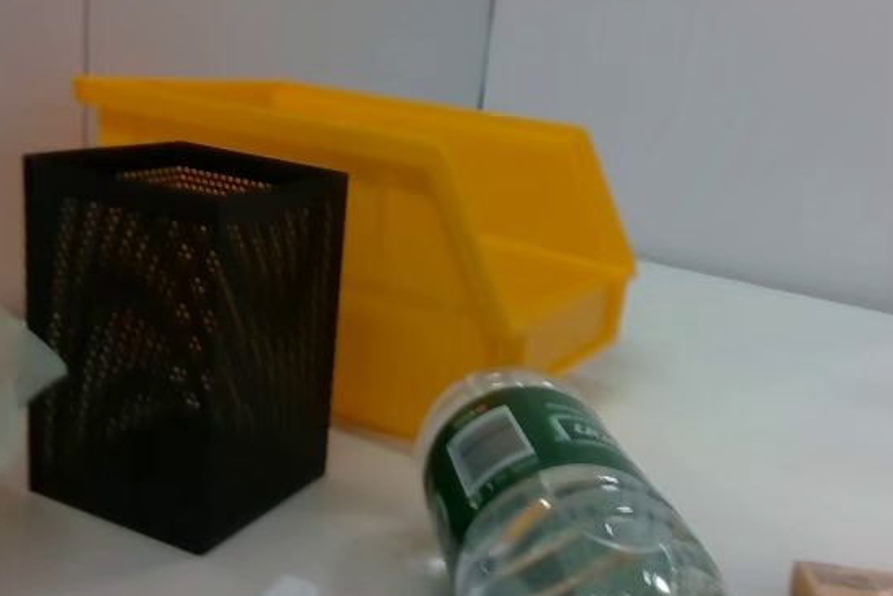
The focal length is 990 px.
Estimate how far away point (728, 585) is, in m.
0.319
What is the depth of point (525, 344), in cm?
36.7
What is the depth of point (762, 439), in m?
0.444
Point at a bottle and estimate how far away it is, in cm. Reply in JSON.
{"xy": [568, 547], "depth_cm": 22.2}
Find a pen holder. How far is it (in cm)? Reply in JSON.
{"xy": [183, 341], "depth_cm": 28.6}
